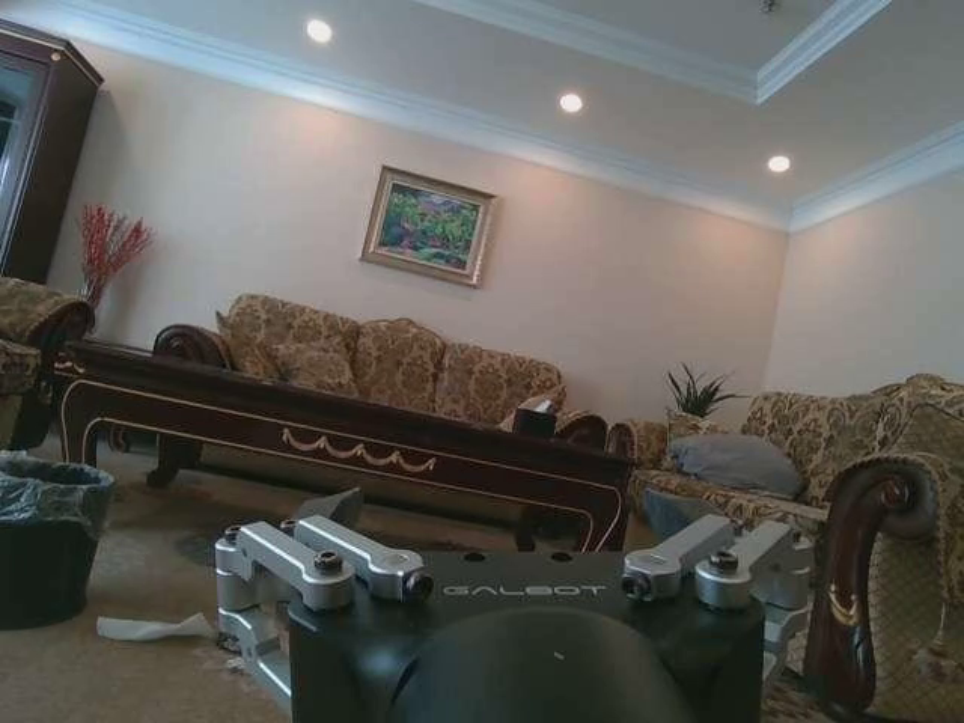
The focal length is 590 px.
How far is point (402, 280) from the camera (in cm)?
389.8
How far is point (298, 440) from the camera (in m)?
1.730
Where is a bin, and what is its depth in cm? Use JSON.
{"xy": [45, 533], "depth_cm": 105.4}
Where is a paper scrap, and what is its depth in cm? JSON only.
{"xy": [152, 627], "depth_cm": 110.3}
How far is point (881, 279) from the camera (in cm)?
340.4
